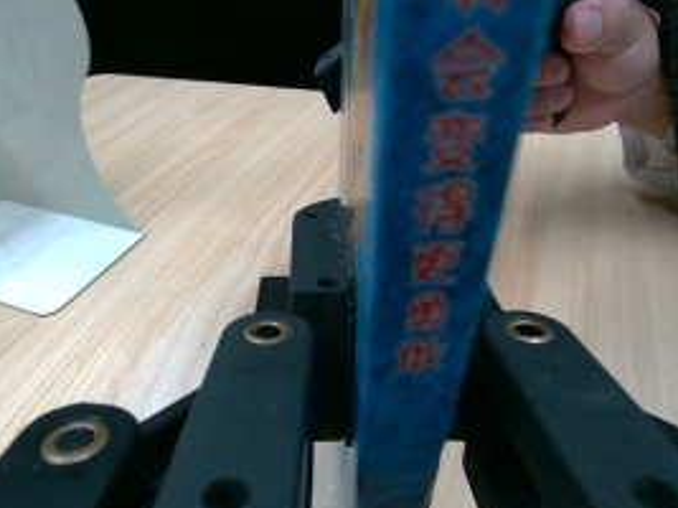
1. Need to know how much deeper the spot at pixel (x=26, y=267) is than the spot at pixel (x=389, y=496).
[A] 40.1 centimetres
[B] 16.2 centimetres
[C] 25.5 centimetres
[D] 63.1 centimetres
C
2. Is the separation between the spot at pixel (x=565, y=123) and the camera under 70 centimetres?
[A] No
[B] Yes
B
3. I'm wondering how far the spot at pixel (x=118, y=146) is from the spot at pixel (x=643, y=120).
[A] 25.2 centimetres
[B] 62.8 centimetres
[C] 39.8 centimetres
C
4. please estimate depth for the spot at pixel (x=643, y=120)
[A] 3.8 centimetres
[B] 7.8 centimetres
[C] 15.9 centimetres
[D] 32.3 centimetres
D
